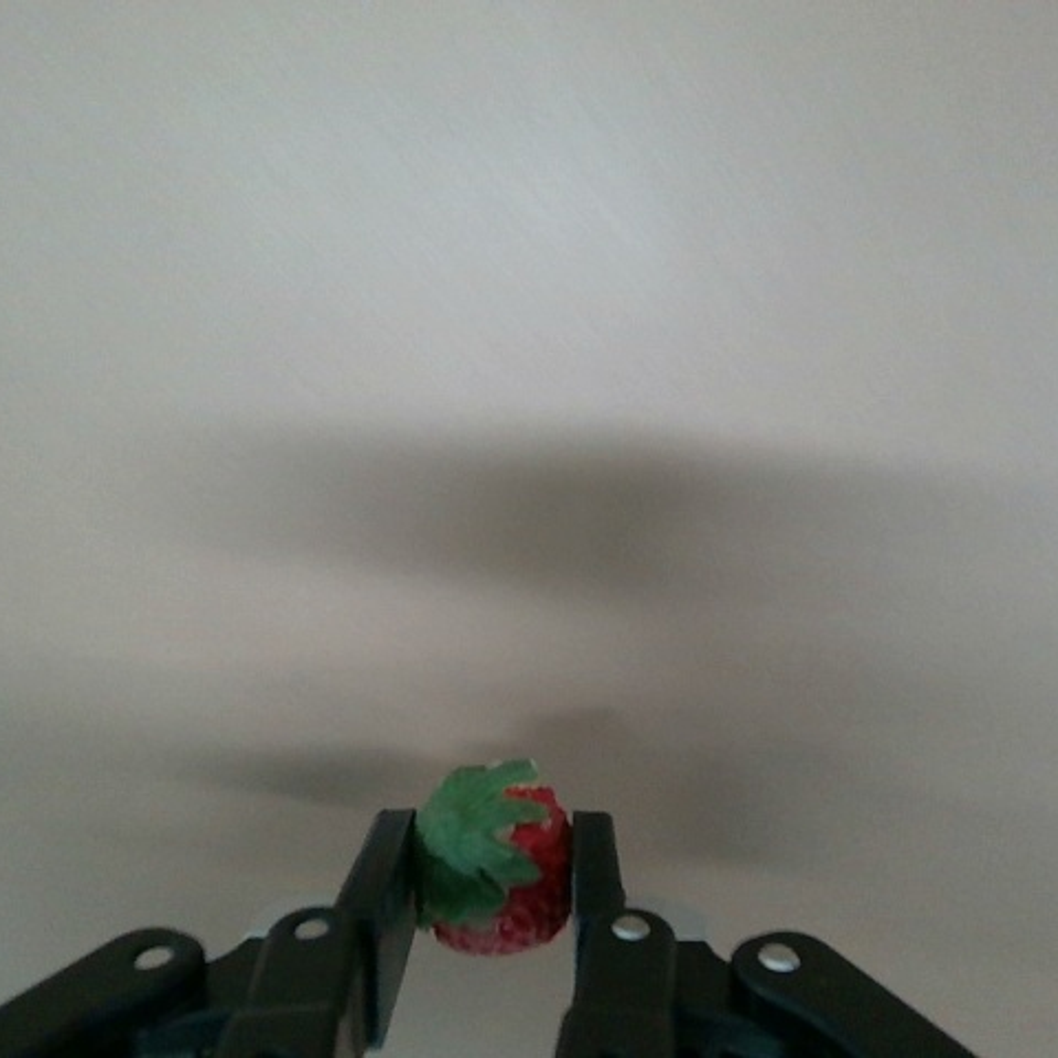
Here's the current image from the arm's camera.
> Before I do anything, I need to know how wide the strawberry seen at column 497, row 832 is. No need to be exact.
26 millimeters
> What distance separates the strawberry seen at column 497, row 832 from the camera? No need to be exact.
142 millimeters
